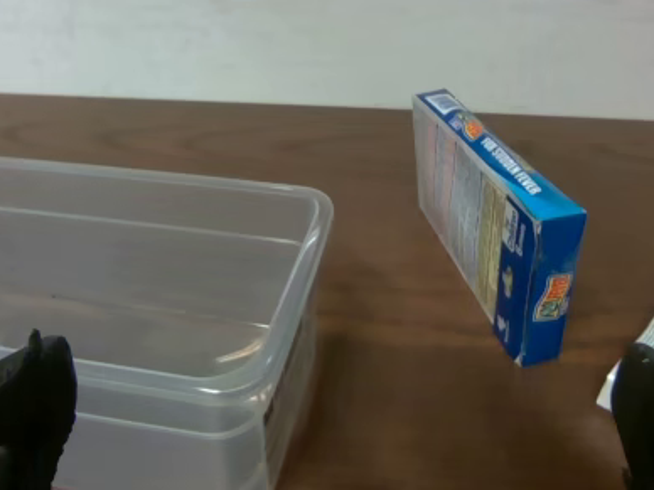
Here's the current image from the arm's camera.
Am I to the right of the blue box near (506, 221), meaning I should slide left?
no
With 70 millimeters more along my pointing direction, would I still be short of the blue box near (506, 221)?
yes
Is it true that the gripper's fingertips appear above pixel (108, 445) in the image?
yes
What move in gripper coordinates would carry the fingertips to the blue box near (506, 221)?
83 millimeters right, 63 millimeters down, 177 millimeters forward
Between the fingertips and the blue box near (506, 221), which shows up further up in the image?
the blue box near (506, 221)
